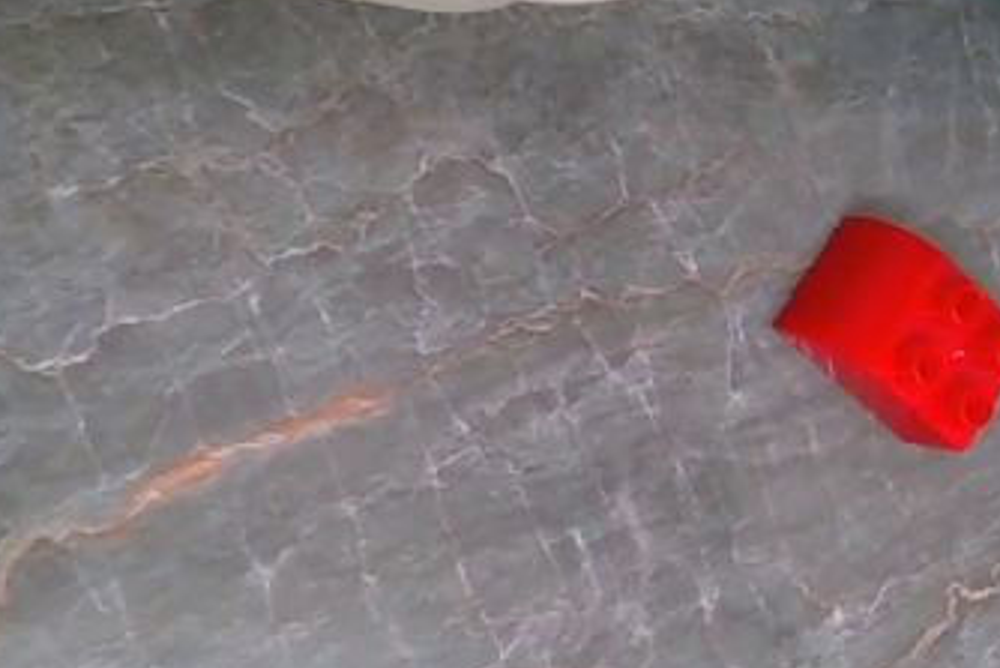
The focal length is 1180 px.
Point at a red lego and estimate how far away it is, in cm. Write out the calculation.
Pixel: (917, 342)
Endpoints: (820, 256), (996, 410)
Apparent span = √((996 - 820)² + (410 - 256)²) = 234 px
Actual span ≈ 5.1 cm
Depth = focal length · actual span / apparent span = 1180 · 5.1 / 234 = 25.7 cm
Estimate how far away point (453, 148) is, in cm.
23.7
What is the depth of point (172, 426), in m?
0.224
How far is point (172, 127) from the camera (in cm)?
22.0
